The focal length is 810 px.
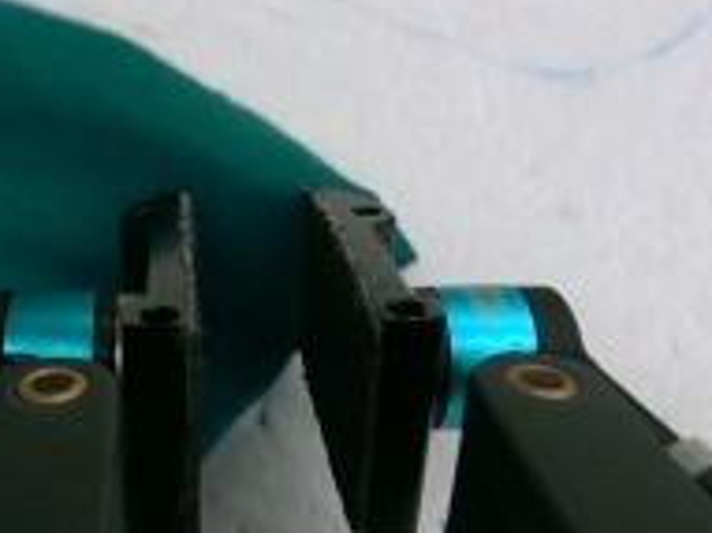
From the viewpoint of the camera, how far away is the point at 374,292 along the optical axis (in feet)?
0.281

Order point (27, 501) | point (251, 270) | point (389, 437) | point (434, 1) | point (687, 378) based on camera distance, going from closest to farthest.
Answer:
point (27, 501)
point (389, 437)
point (251, 270)
point (687, 378)
point (434, 1)

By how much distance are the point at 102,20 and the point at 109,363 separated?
90 mm

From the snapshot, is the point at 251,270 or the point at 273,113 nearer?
the point at 251,270

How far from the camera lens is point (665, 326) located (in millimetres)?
135

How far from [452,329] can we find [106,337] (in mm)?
36

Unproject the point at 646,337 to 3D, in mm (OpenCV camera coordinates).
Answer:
(43, 11, 134)

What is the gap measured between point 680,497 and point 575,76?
10.4 centimetres

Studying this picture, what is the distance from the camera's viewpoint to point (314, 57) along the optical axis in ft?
0.492

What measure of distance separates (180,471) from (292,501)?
0.032 meters

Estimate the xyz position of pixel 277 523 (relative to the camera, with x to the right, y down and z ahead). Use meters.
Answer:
(-0.011, 0.036, 0.111)

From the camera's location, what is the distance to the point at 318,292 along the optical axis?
3.98 inches

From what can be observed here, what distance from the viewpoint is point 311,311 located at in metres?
0.103

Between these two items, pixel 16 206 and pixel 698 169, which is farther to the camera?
pixel 698 169

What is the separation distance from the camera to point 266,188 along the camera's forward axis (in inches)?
4.15

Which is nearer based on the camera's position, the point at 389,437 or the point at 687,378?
the point at 389,437

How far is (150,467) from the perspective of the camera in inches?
3.29

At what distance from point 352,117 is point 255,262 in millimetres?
47

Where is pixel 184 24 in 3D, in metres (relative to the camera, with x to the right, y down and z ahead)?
(-0.032, -0.045, 0.149)

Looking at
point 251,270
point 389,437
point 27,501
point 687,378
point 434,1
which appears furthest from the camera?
point 434,1

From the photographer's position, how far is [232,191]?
10.4 centimetres

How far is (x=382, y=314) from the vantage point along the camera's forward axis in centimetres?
8.2

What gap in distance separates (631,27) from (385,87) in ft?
0.161
